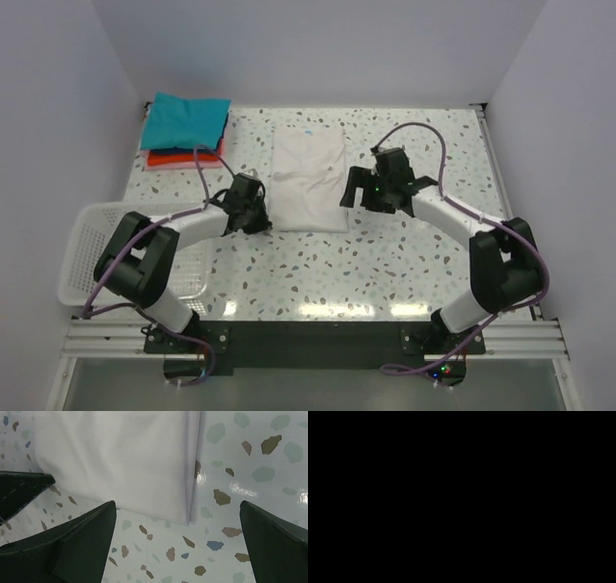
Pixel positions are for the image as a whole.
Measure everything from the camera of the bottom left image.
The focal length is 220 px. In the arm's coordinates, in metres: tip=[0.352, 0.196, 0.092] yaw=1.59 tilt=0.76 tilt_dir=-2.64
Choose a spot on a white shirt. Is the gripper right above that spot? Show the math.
White shirt: pixel (121, 434)
Going straight down, the gripper lands at: (210, 482)
Offset right in the picture: about -0.105 m
Offset up in the picture: about 0.049 m
Picture right, in the arm's axes = (cos(yaw), sin(yaw)) = (cos(1.59), sin(1.59)) = (-0.019, 1.000)
Picture up, in the arm's axes = (-sin(yaw), cos(yaw)) = (-1.000, -0.019)
Move = offset right * picture right + offset up * picture up = -0.105 * (-0.019, 1.000) + 0.049 * (-1.000, -0.019) = (-0.047, -0.106) m
New position = tip + move = (0.352, 0.196) + (-0.047, -0.106) = (0.305, 0.090) m
Distance to move = sqrt((-0.047)^2 + (-0.106)^2) = 0.116 m
Lined up (within 0.02 m)? 0.116 >= 0.02, so no
